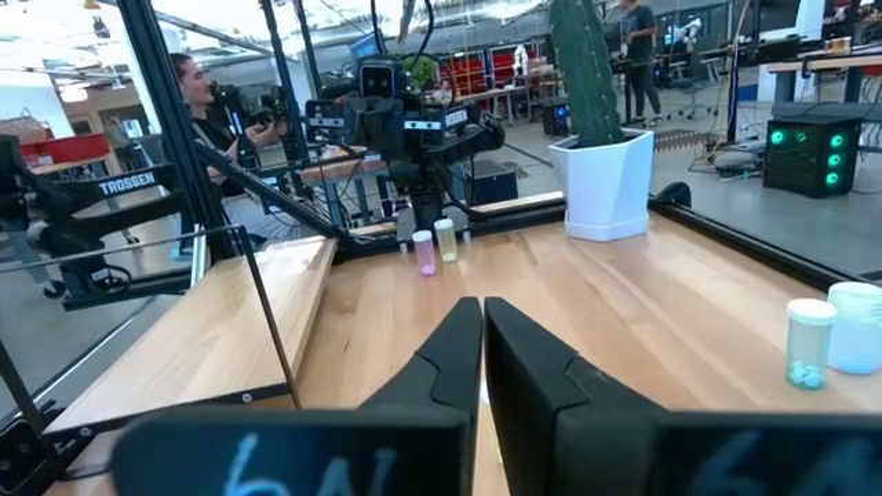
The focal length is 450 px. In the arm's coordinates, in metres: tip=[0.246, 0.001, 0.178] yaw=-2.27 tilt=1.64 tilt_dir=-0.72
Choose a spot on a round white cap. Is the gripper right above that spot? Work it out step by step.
Round white cap: at (813, 312)
Going straight down, the gripper lands: below the image
Gap right in the image ≈ 0.231 m
Gap up in the image ≈ 0.180 m
Image right, in the arm's axes = (cos(yaw), sin(yaw)) = (cos(-2.27), sin(-2.27)) = (-0.644, -0.765)
Image up, in the arm's axes = (-sin(yaw), cos(yaw)) = (0.765, -0.644)
Move = gap right × image right + gap up × image up = 0.231 × (-0.644, -0.765) + 0.180 × (0.765, -0.644) = (-0.011, -0.293) m
Goal = tip + move = (0.246, 0.001) + (-0.011, -0.293) = (0.235, -0.292) m
Length of the move = √((-0.011)² + (-0.293)²) = 0.293 m
Lined up (within 0.02 m)? 0.293 ≥ 0.02, so no
